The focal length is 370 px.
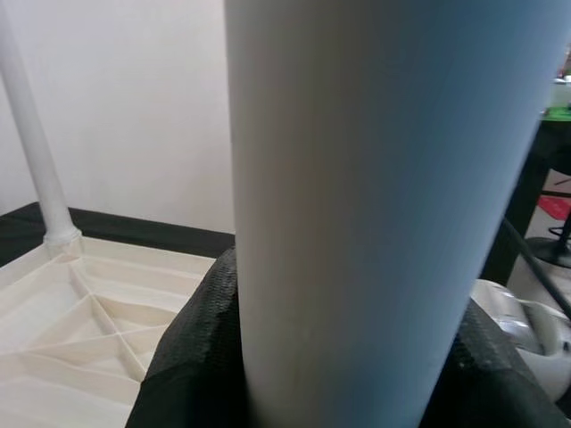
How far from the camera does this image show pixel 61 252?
548 millimetres

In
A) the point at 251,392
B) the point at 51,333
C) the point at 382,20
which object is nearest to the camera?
the point at 382,20

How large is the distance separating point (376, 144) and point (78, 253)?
608mm

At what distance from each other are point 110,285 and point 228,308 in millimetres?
495

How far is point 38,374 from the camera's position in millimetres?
360

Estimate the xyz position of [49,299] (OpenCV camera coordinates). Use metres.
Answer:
(-0.313, 0.116, 0.470)

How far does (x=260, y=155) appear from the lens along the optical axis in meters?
0.055

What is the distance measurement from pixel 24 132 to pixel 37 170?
0.184 feet

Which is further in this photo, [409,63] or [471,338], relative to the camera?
[471,338]

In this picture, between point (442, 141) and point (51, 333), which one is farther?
point (51, 333)

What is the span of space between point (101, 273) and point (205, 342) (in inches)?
20.79

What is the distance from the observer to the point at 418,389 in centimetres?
6.1

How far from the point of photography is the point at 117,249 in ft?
1.841

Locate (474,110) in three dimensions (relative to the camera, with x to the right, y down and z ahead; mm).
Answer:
(23, -13, 46)

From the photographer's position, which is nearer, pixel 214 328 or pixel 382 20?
pixel 382 20

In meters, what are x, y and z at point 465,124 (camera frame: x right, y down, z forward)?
(0.023, -0.011, 0.047)

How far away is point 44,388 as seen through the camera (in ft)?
1.133

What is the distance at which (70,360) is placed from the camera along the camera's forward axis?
0.377m

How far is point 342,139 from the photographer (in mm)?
48

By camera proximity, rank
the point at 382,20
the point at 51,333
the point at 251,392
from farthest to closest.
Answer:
the point at 51,333 → the point at 251,392 → the point at 382,20

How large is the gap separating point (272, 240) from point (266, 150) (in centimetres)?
1.5

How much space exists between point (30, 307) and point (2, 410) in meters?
0.158

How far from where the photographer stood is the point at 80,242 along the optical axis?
563 millimetres
